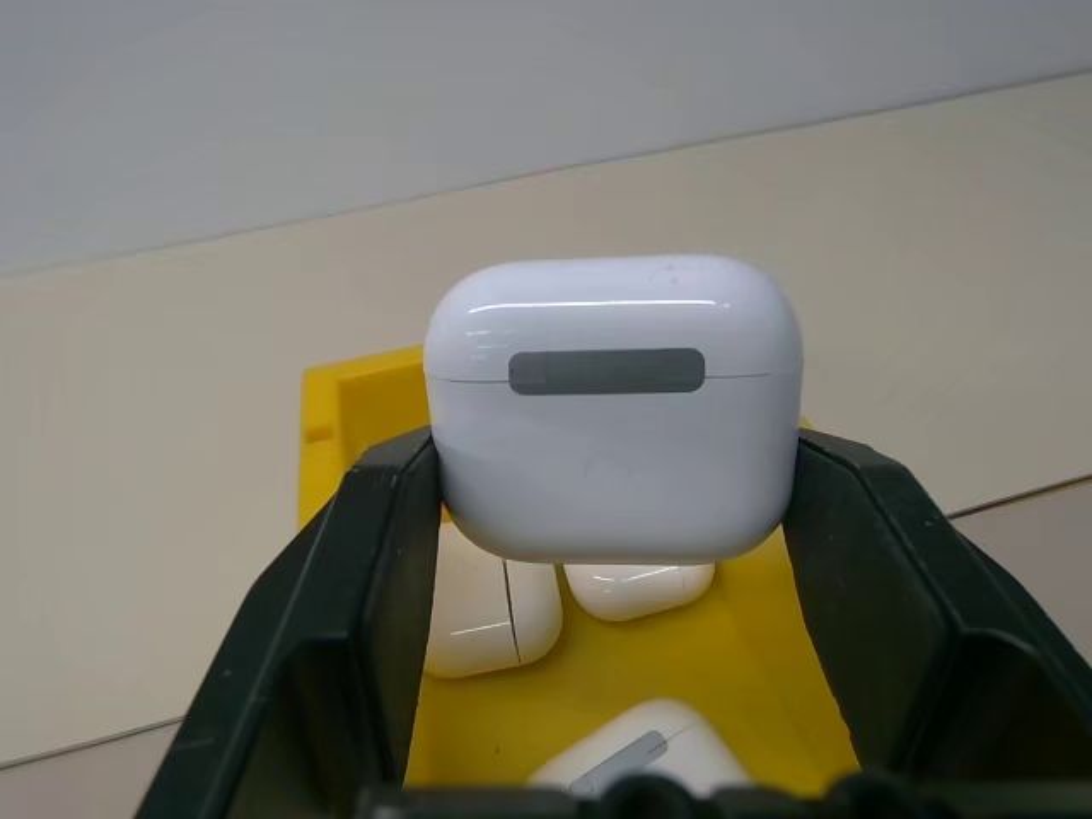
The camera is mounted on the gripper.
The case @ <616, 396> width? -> Around 1.9 inches.
